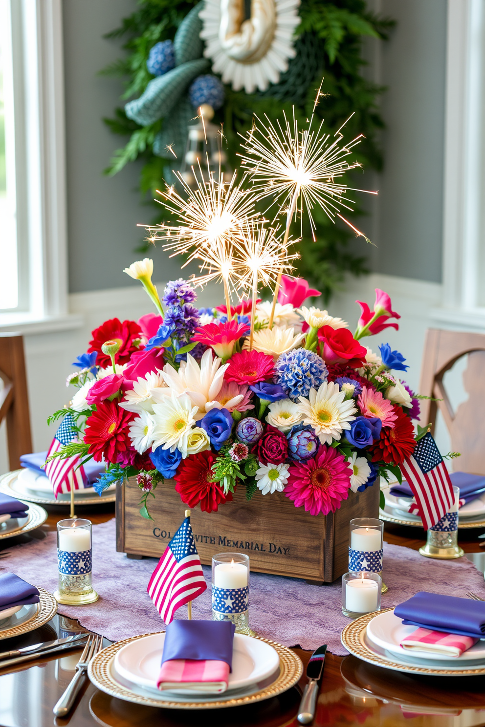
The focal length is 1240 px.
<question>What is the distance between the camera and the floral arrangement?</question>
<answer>2.3m</answer>
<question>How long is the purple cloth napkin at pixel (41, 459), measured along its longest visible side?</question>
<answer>0.2m</answer>
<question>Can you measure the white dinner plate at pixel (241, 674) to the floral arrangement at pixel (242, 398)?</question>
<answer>0.6m</answer>
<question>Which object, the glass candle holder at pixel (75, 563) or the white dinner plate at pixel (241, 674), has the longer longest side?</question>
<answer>The white dinner plate</answer>
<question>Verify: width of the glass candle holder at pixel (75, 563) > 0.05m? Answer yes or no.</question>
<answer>Yes</answer>
